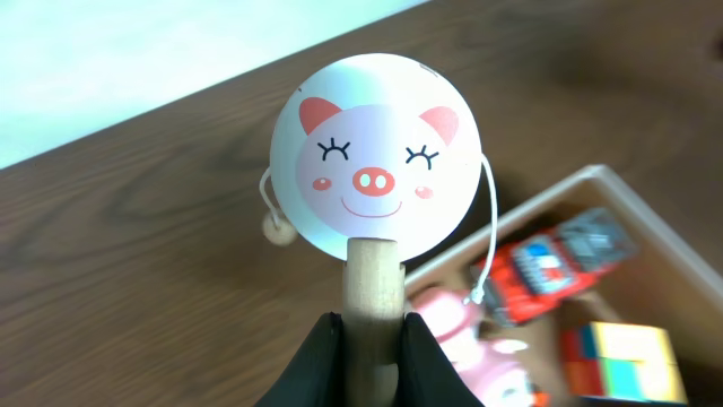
> In the real world, how wide is the red toy fire truck, in millimeters?
~48 mm
> Is the wooden stick at (373, 314) farther from the camera than the red toy fire truck, or is it the other way around?
the red toy fire truck
> Give an estimate of the overall length of the red toy fire truck. Answer in millimeters.
~112 mm
